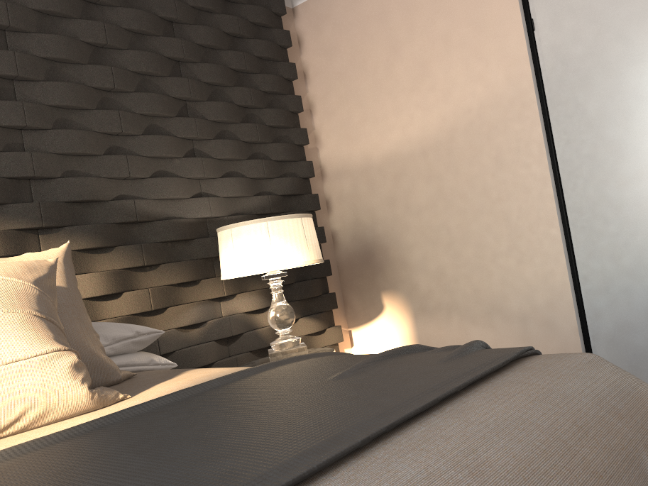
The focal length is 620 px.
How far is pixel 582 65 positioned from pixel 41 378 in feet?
8.42

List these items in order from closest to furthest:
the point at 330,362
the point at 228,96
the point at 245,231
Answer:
the point at 330,362 < the point at 245,231 < the point at 228,96

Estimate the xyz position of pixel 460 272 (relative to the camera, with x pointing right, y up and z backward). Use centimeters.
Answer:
(74, -16, -333)

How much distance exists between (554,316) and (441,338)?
2.26 feet

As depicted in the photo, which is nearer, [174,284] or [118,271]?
[118,271]

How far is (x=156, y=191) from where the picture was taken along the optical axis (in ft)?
9.77

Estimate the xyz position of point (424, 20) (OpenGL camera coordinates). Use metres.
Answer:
(0.55, 1.21, -3.34)

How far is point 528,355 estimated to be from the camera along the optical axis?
143 cm

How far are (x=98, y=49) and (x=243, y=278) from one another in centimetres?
125

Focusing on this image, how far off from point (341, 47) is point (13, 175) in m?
1.98

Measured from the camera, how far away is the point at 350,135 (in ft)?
12.3

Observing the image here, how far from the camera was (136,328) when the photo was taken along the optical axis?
2.29 meters

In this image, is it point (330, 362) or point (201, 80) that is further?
point (201, 80)

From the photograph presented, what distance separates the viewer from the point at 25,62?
2.63 metres

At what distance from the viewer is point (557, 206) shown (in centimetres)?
294

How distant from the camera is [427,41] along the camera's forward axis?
3.34 metres

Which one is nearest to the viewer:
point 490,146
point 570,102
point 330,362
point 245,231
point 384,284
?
point 330,362

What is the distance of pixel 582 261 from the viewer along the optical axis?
2914 mm

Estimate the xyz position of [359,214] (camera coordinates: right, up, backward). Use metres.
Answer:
(0.22, 0.17, -3.77)

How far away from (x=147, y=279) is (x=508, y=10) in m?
2.15

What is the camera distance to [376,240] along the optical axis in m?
3.70

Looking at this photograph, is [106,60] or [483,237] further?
[483,237]

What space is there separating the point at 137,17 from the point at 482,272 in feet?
6.86
